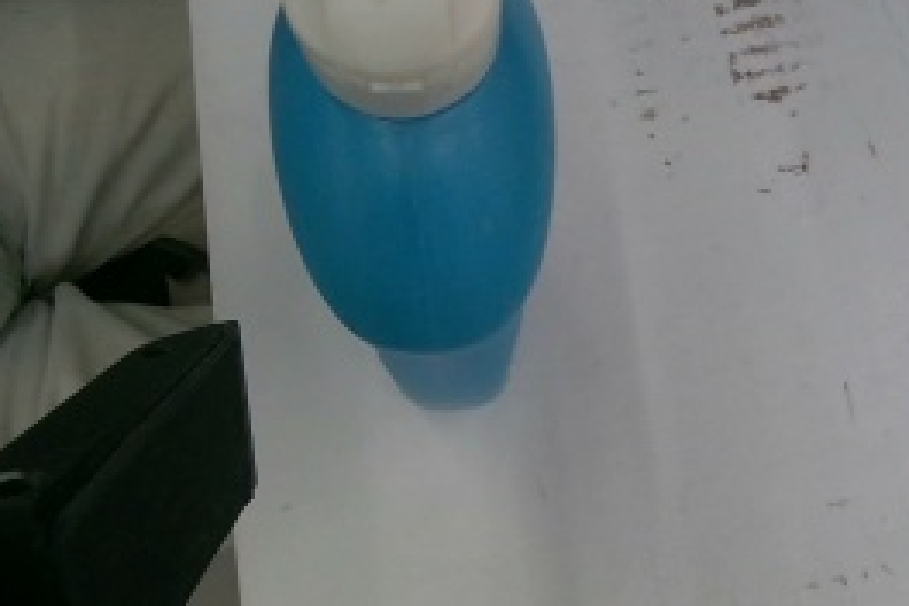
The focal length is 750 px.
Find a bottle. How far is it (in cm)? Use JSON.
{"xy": [411, 70], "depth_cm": 10.9}
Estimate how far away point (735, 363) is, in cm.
29.3
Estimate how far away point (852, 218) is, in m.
0.31
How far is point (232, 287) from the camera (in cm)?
29.3
